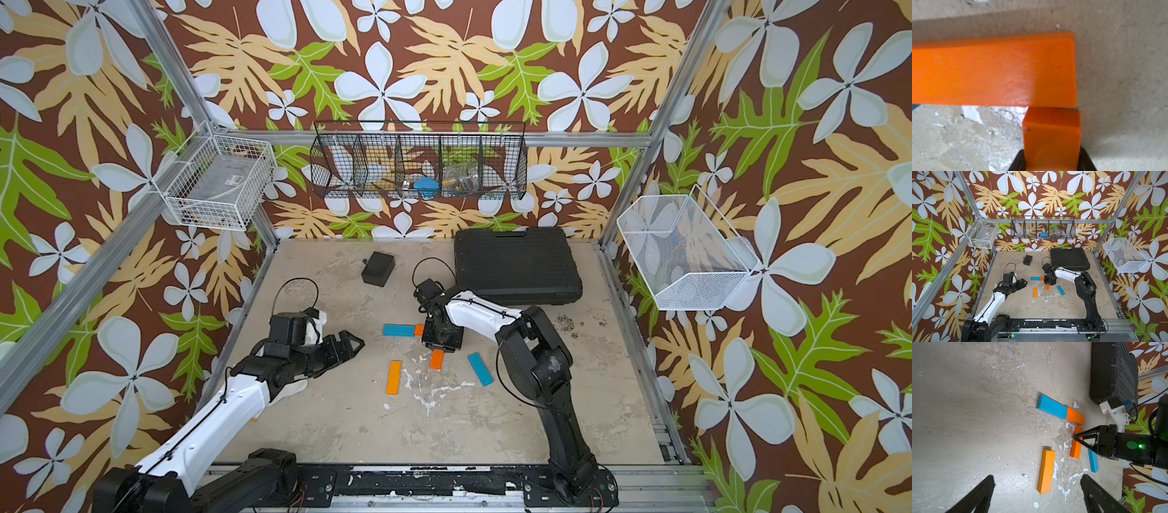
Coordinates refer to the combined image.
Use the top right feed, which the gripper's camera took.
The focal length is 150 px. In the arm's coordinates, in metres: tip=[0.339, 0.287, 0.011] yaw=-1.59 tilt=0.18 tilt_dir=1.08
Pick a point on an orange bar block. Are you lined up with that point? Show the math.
Orange bar block: pixel (985, 68)
Where the gripper would land: (1051, 157)
Gap right in the picture: about -0.027 m
Gap up in the picture: about 0.058 m
Picture right, in the arm's axes = (cos(yaw), sin(yaw)) = (cos(-1.59), sin(-1.59)) = (-0.019, -1.000)
Picture up, in the arm's axes = (-sin(yaw), cos(yaw)) = (1.000, -0.019)
Move = gap right * picture right + gap up * picture up = -0.027 * (-0.019, -1.000) + 0.058 * (1.000, -0.019) = (0.059, 0.026) m
Target = tip + move = (0.339, 0.287) + (0.059, 0.026) = (0.398, 0.313) m
Length of the move = sqrt(0.059^2 + 0.026^2) = 0.064 m
Lined up (within 0.02 m)? 0.064 >= 0.02, so no
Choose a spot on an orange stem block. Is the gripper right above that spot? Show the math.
Orange stem block: pixel (1052, 134)
Where the gripper would land: (1051, 157)
Gap right in the picture: about 0.001 m
Gap up in the picture: about 0.028 m
Picture right, in the arm's axes = (cos(yaw), sin(yaw)) = (cos(-1.59), sin(-1.59)) = (-0.019, -1.000)
Picture up, in the arm's axes = (-sin(yaw), cos(yaw)) = (1.000, -0.019)
Move = gap right * picture right + gap up * picture up = 0.001 * (-0.019, -1.000) + 0.028 * (1.000, -0.019) = (0.028, -0.002) m
Target = tip + move = (0.339, 0.287) + (0.028, -0.002) = (0.367, 0.285) m
Length of the move = sqrt(0.028^2 + (-0.002)^2) = 0.028 m
Lined up (within 0.02 m)? 0.028 >= 0.02, so no
